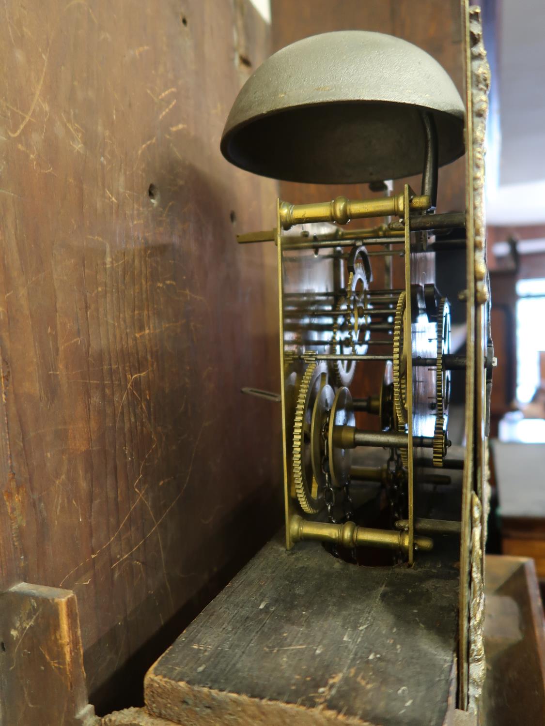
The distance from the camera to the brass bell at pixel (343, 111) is 49.5 cm.
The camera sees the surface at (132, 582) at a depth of 43.8 cm.
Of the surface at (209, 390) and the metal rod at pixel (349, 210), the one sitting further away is the surface at (209, 390).
